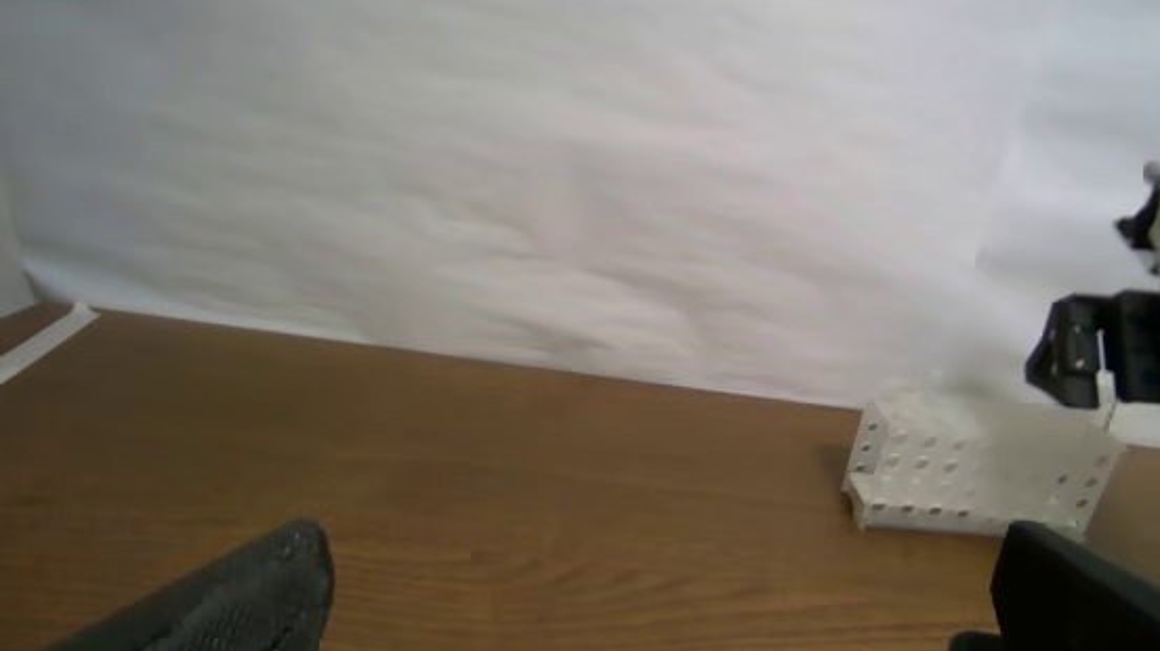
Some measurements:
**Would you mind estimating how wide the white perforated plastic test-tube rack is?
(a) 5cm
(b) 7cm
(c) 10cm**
c

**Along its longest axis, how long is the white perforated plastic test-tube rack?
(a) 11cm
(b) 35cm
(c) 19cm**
c

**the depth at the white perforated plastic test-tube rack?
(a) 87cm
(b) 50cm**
b

